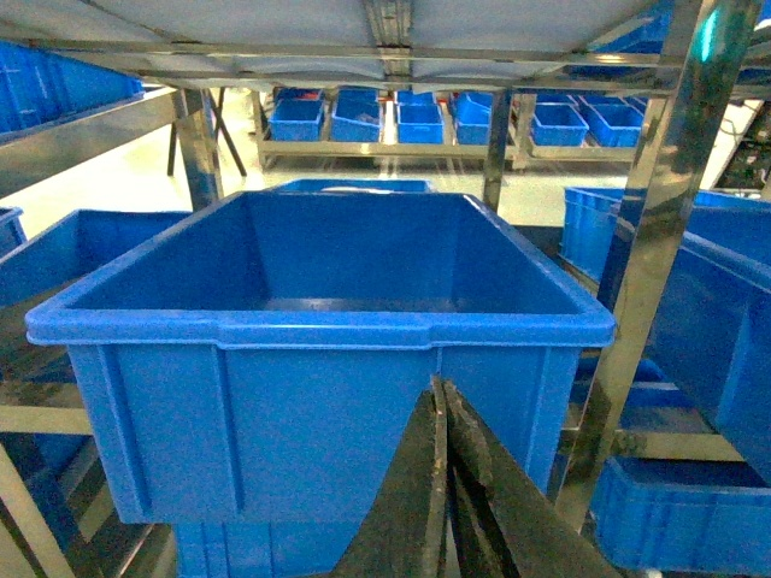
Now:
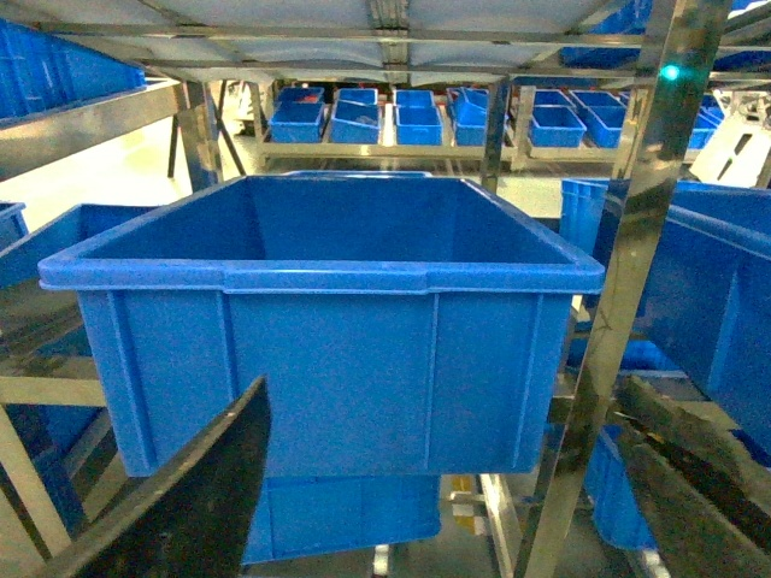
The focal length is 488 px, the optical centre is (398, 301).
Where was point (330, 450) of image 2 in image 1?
[329, 498]
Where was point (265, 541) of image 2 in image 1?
[264, 558]
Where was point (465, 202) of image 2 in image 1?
[468, 223]
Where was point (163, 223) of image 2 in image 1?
[157, 254]
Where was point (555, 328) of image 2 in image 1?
[562, 383]
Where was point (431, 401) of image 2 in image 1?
hidden
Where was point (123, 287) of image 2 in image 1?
[114, 341]
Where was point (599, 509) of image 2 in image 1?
[601, 527]
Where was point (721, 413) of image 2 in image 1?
[727, 446]
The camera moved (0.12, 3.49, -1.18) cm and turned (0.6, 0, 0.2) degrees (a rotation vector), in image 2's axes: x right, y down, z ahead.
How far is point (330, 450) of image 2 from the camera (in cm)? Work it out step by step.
In image 1: (329, 498)
Lens distortion: small
Corrected for the turn = (329, 498) rotated by (-0.6, 0, -0.2) degrees = (329, 504)
Parallax in y = 504 − 450 = 54 px
Pixels from centre = 504 − 301 = 203 px
Depth = (focal length × move down − pixels from centre × move ahead) / parallax = (488 × 3.49 − 203 × (-1.18)) / 54 = (1703.12 − (-239.54)) / 54 = 1942.66 / 54 = 36.0 cm
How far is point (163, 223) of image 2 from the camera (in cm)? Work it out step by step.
In image 1: (157, 254)
Lens distortion: small
Corrected for the turn = (157, 254) rotated by (-0.6, 0, -0.2) degrees = (157, 260)
Parallax in y = 260 − 223 = 37 px
Pixels from centre = 260 − 301 = -41 px
Depth = (focal length × move down − pixels from centre × move ahead) / parallax = (488 × 3.49 − (-41) × (-1.18)) / 37 = (1703.12 − 48.38) / 37 = 1654.74 / 37 = 44.7 cm
